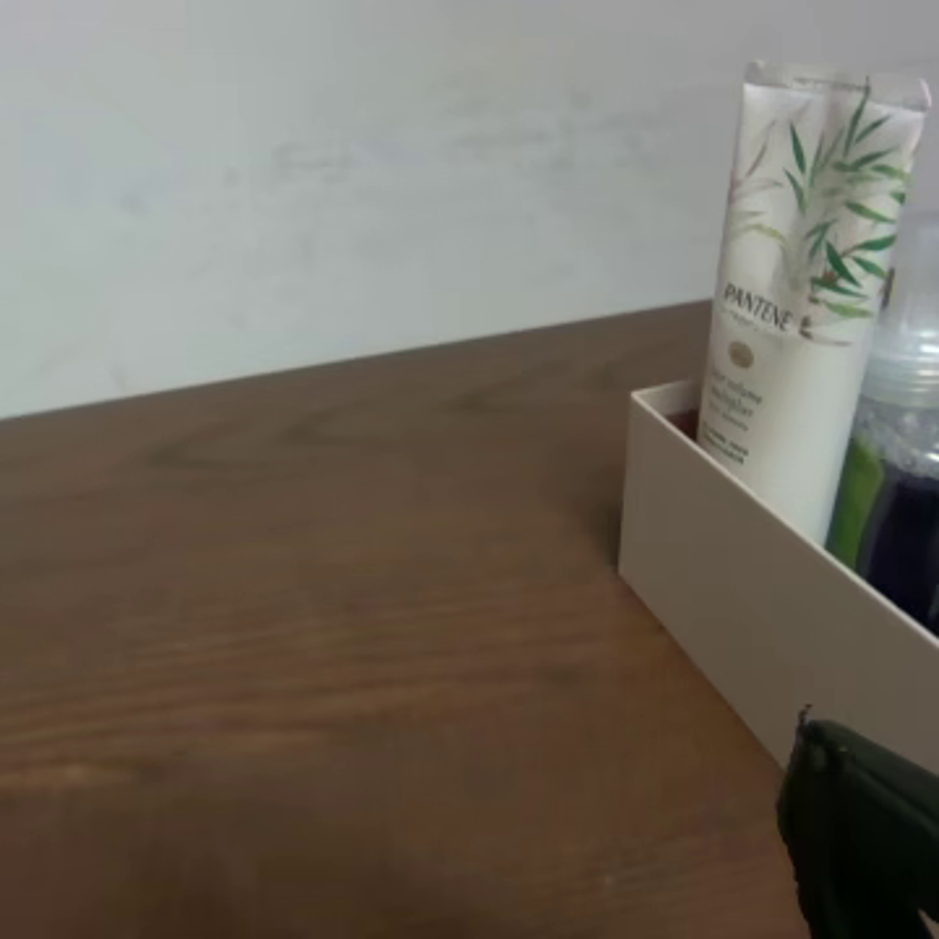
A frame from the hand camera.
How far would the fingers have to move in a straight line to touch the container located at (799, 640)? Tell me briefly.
About 21.5 cm.
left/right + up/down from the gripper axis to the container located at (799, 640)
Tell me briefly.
Go 13.6 cm to the right and 9.0 cm down.
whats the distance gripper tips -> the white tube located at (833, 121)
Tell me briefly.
23.7 cm, roughly.
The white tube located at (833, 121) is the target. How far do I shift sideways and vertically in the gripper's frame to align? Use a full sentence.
It's 13.4 cm to the right and 5.7 cm up in the gripper's frame.
